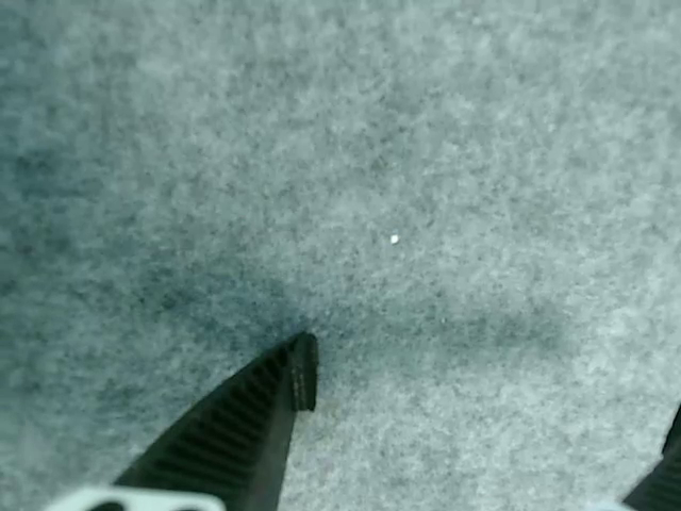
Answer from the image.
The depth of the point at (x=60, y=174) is 10.4 centimeters.
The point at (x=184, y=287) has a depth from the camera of 11.1 centimeters.
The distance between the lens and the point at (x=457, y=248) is 11.8 centimeters.
